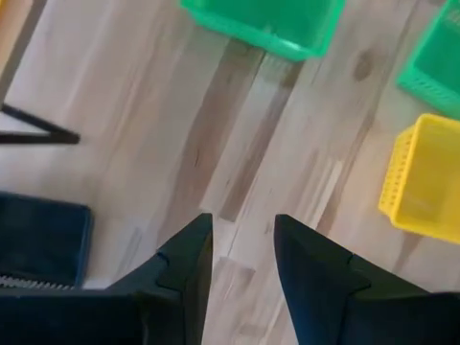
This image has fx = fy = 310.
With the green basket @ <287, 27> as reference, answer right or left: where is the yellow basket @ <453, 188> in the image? right
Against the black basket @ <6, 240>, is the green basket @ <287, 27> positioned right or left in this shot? right
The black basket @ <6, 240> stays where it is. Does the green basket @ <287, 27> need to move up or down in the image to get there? down
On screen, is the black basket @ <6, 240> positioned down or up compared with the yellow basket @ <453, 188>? down
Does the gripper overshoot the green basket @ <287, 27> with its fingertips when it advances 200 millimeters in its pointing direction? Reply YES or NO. NO
